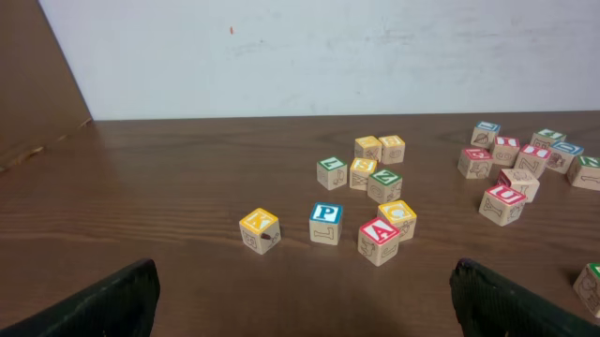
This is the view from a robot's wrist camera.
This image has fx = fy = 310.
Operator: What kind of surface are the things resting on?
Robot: They are on a dark brown surface with a wood-grain look.
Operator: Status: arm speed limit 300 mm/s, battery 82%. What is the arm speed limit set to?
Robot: The arm speed limit is 300 mm/s.
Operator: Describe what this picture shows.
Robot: Colorful alphabet blocks are scattered across a dark brown wood-grain surface, with two black gripper fingers at the bottom of the view.
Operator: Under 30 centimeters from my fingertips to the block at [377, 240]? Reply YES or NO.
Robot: YES
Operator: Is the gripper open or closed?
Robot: The gripper is open.
